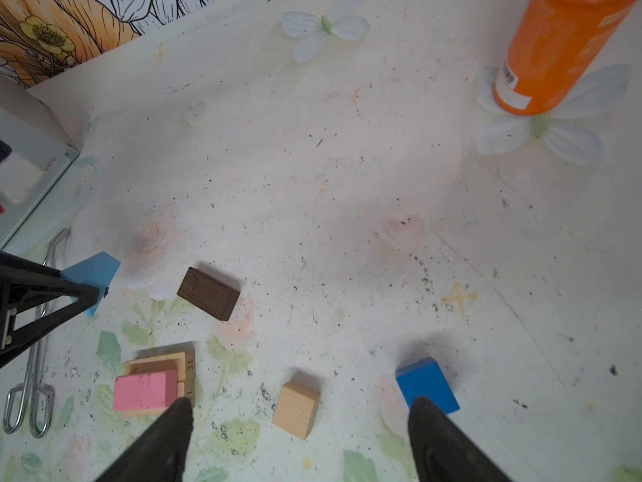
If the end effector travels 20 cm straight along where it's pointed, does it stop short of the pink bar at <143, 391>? no
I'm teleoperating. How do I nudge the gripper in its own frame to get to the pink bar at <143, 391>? 14.1 cm left; 12.6 cm down; 11.0 cm forward
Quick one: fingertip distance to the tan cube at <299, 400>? approx. 13.2 cm
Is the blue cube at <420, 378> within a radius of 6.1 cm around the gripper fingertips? no
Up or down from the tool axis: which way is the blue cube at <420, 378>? down
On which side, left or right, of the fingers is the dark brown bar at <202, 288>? left
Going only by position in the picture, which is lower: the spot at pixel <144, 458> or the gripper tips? the spot at pixel <144, 458>
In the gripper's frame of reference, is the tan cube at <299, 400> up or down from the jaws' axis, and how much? 10.3 cm down
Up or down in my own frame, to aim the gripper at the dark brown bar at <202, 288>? down
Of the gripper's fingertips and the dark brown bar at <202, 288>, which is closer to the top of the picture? the dark brown bar at <202, 288>
